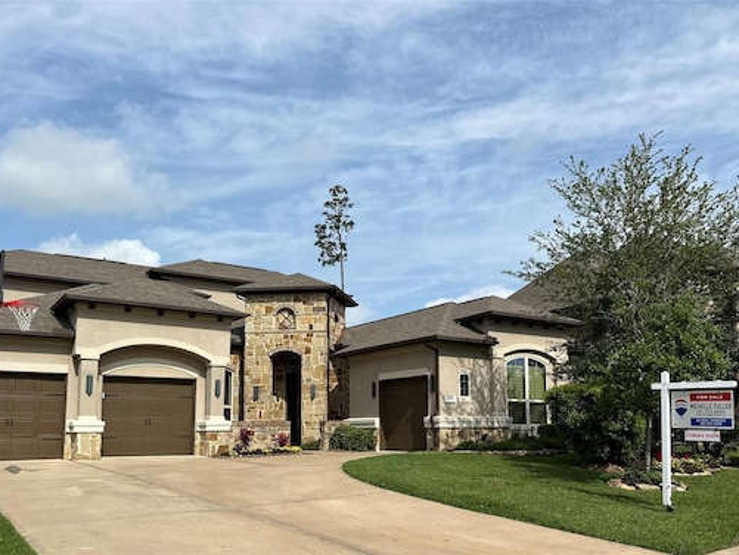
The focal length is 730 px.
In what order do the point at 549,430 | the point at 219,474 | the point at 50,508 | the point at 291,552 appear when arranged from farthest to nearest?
the point at 549,430 > the point at 219,474 > the point at 50,508 > the point at 291,552

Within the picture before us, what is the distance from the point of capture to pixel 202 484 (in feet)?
44.5

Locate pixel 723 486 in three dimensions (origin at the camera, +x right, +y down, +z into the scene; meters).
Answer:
(6.72, 3.96, 13.63)

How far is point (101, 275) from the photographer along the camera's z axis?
27.3 m

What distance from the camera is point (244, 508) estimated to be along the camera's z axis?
1105 cm

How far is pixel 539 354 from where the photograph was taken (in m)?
24.6

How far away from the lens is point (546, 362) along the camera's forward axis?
81.3 feet

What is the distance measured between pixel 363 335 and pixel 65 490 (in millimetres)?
16394

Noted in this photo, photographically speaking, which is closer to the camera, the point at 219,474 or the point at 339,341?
the point at 219,474

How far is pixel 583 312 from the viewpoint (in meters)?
19.0

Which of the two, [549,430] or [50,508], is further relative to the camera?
[549,430]

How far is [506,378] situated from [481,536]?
14.7 m

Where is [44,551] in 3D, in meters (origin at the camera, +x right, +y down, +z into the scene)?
(-3.50, 2.95, 7.91)

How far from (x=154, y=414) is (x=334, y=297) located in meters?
9.75

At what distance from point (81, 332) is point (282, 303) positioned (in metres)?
9.43

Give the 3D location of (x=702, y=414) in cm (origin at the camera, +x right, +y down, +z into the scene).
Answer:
(533, 218, 1149)

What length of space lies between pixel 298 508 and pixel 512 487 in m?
4.09

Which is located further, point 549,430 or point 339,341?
point 339,341

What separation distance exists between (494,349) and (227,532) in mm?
15474

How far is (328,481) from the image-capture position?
13.9 m

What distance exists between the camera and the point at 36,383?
20044 millimetres

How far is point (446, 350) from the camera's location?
74.4 feet

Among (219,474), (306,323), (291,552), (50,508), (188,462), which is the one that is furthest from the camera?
(306,323)
